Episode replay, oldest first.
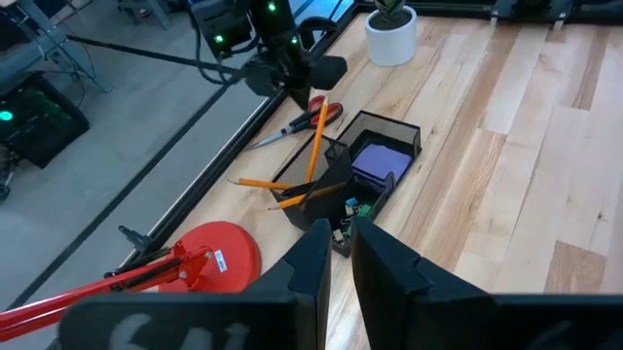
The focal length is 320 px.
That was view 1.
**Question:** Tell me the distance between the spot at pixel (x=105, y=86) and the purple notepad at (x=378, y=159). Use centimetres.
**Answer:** 303.2 centimetres

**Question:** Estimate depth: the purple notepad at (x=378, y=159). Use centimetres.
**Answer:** 48.7 centimetres

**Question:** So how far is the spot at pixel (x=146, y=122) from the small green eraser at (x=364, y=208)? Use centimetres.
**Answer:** 227.3 centimetres

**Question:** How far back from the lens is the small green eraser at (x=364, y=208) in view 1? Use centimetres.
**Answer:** 44.0 centimetres

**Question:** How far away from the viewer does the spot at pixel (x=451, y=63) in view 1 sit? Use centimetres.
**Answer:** 59.0 centimetres

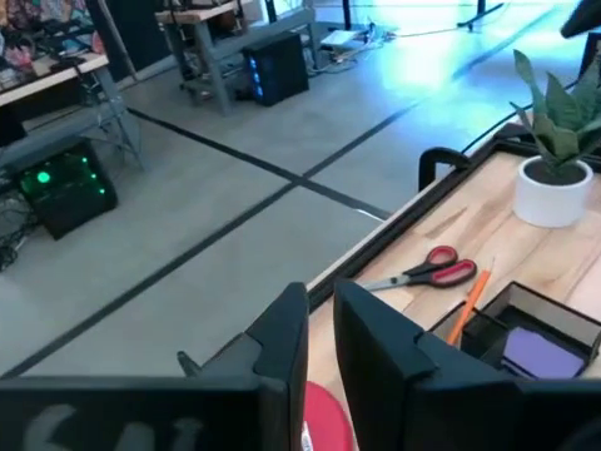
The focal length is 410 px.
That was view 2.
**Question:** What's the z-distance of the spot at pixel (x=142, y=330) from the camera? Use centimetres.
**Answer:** 176.5 centimetres

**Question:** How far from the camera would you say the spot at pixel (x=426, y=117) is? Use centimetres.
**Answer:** 288.1 centimetres

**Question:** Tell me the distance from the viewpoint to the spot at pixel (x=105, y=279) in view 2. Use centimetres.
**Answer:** 209.4 centimetres

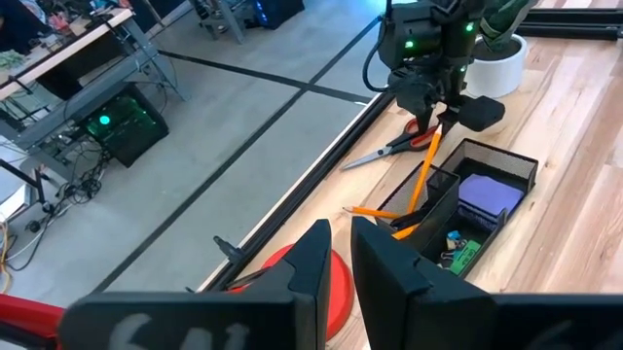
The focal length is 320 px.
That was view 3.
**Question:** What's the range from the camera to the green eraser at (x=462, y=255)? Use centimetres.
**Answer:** 40.5 centimetres

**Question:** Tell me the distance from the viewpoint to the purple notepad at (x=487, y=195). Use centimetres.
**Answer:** 44.6 centimetres

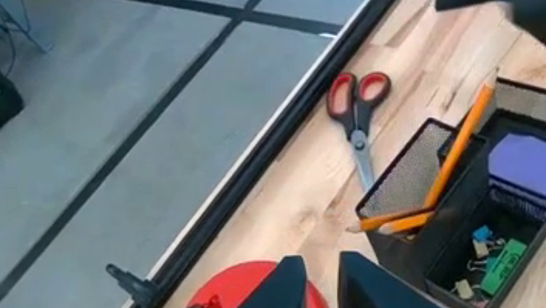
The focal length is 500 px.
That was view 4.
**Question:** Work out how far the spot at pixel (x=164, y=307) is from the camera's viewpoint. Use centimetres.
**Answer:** 50.8 centimetres

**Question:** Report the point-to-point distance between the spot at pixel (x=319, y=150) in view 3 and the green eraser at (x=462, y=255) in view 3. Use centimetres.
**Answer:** 152.8 centimetres

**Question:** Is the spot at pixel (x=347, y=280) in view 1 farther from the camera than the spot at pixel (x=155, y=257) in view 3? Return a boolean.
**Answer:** false

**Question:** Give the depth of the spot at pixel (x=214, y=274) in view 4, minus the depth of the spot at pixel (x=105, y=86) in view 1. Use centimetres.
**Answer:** -220.1 centimetres

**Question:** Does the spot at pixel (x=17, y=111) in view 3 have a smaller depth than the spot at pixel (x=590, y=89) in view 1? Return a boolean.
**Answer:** false

